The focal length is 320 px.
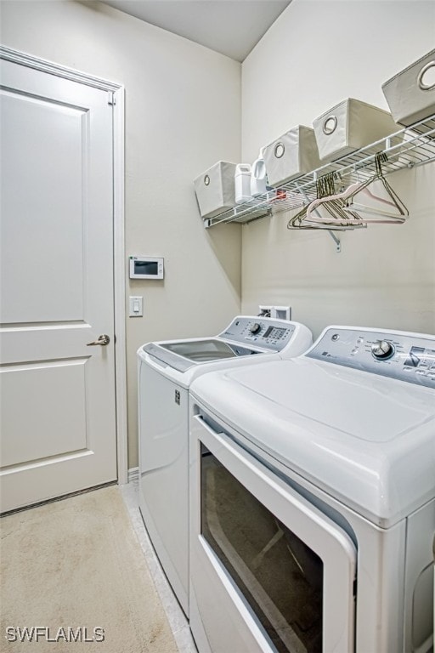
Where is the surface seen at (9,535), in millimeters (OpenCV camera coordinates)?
(-1035, 1039, 1580)

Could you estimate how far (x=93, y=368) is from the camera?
192 cm

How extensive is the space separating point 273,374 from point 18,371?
57.2 inches

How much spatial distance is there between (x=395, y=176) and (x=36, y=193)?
5.80 ft

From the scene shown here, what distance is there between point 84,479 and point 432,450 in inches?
76.6

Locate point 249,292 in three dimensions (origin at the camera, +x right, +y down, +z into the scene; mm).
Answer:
(232, -251, 2309)

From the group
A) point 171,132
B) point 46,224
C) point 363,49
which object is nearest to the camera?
point 363,49

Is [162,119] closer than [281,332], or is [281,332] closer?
[281,332]

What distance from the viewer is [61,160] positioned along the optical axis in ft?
5.83

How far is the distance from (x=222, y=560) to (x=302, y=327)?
104 cm

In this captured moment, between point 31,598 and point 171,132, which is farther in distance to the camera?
point 171,132

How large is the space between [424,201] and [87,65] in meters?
1.93

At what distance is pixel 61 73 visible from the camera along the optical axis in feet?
5.74

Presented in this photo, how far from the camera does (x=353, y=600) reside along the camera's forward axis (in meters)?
0.50

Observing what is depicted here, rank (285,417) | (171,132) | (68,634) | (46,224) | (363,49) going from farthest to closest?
(171,132)
(46,224)
(363,49)
(68,634)
(285,417)

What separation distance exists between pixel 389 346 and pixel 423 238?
47 cm

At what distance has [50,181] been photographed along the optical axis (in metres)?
1.75

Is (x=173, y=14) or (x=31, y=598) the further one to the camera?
(x=173, y=14)

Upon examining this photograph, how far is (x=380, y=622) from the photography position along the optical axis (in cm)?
47

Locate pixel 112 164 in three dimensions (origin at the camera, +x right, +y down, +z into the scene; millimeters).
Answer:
(-628, -969, 1897)

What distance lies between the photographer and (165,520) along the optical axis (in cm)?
132

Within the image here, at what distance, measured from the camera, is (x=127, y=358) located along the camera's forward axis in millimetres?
2002

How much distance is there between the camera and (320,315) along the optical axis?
1.70 metres
